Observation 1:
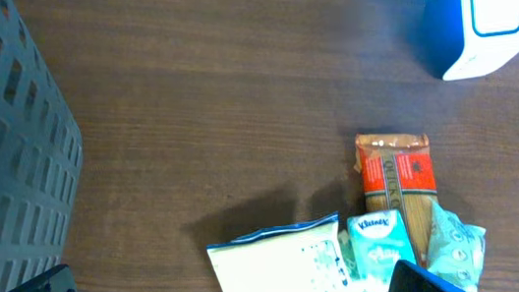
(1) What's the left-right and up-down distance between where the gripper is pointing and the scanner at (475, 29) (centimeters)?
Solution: 28.5 to the right; 5.4 up
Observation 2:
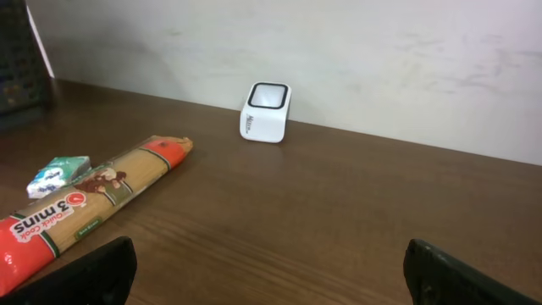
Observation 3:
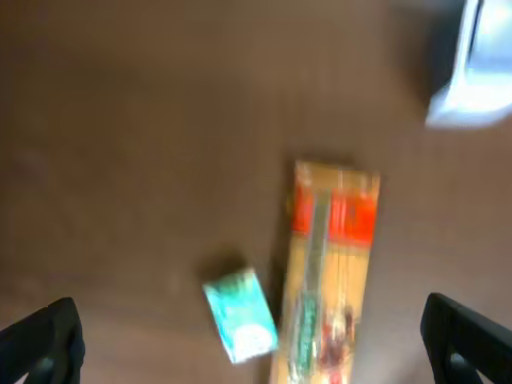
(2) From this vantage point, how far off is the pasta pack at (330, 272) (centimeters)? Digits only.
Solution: 33.3
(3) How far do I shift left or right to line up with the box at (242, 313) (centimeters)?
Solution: 1.0 to the left
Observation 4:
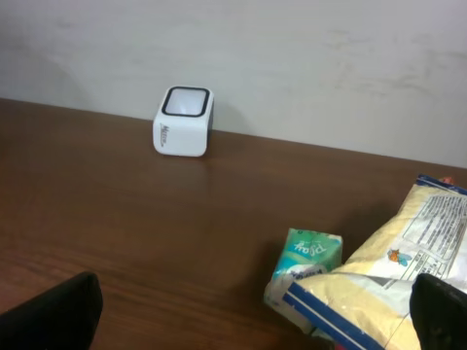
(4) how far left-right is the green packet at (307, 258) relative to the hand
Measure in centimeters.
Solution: 4.5 to the right
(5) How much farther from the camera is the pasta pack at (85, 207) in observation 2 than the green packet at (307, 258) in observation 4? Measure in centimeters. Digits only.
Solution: 4.7
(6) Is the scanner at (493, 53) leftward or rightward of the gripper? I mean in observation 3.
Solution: right
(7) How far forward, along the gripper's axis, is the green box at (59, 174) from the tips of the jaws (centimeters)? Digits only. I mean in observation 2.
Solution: 25.3
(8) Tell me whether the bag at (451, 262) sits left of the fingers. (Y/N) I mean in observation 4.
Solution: N
